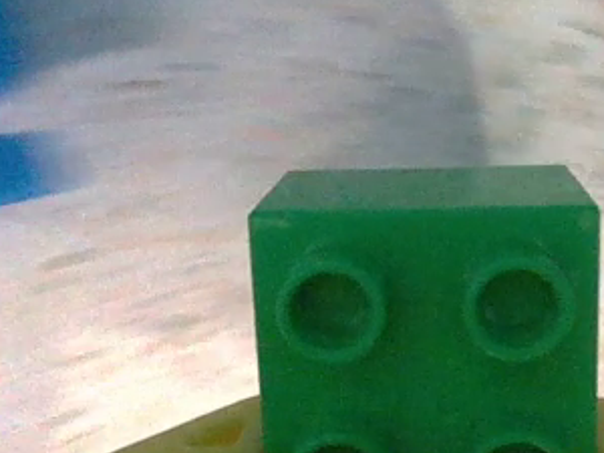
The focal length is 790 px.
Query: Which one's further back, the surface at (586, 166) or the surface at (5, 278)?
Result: Of the surface at (586, 166) and the surface at (5, 278), the camera is farther from the surface at (5, 278).
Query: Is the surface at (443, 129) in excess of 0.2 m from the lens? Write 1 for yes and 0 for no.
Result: 0
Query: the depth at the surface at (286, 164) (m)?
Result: From the viewpoint of this photo, the surface at (286, 164) is 0.133 m away.
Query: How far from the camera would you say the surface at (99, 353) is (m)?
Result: From the viewpoint of this photo, the surface at (99, 353) is 0.144 m away.
